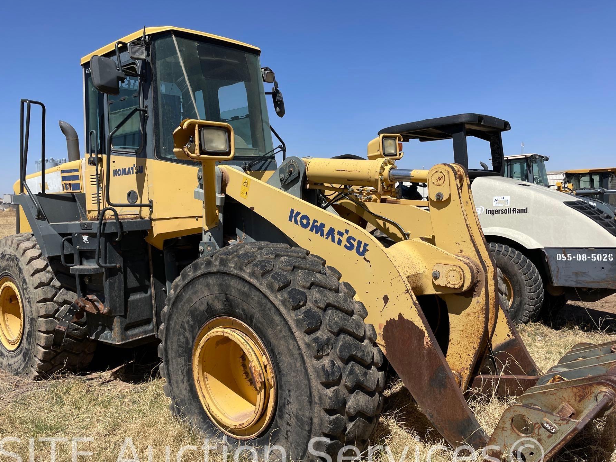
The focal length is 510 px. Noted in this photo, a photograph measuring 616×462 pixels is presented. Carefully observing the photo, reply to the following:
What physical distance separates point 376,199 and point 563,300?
3.57 meters

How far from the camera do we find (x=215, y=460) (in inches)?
114

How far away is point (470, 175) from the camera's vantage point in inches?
265

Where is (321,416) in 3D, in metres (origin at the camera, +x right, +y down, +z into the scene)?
(0.06, 0.90, 2.47)

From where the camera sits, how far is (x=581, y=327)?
652 cm

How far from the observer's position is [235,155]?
424 cm

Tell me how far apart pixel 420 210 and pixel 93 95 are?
3105mm

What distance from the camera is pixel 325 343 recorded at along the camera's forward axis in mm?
2512

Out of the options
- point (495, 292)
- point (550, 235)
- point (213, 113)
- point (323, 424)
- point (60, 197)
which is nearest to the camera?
point (323, 424)

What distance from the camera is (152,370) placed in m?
4.68

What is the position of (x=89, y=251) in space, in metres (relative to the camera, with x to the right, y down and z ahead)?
(-1.85, 0.18, 4.30)

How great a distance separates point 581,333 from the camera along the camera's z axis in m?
5.97

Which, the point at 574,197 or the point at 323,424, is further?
the point at 574,197

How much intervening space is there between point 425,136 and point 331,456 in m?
5.29

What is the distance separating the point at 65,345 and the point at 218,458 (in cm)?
239

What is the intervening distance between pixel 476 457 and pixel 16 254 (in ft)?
14.2

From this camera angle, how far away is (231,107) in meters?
4.42

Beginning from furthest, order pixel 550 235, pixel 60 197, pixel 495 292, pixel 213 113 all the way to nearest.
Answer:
pixel 550 235, pixel 60 197, pixel 213 113, pixel 495 292

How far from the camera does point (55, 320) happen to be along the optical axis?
14.9ft

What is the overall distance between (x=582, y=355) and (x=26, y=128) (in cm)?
485

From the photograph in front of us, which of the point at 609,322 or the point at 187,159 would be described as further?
the point at 609,322

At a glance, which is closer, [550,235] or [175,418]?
[175,418]

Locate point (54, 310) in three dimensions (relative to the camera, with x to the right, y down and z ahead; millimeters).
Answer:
(-2264, 715, 4541)
